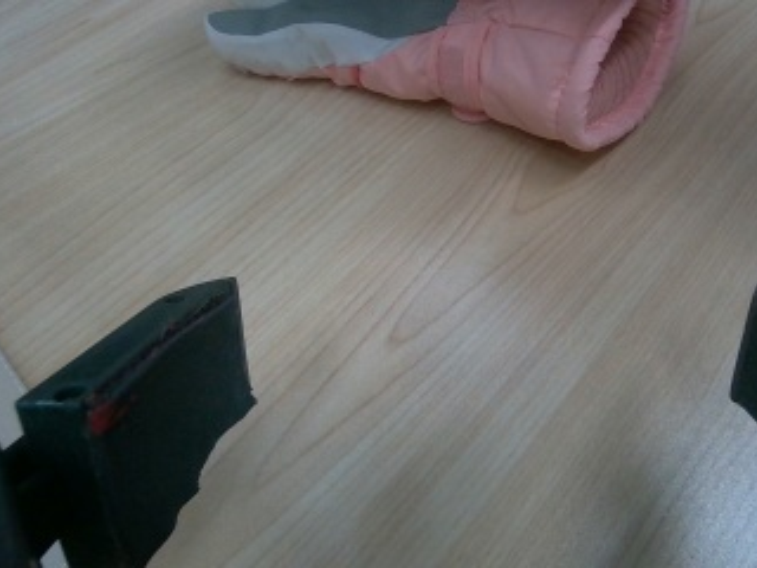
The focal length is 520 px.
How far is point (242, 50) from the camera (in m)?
0.223
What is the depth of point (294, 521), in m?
0.122
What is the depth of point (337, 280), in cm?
16.1
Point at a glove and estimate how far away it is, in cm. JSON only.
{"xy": [552, 65], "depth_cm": 15.2}
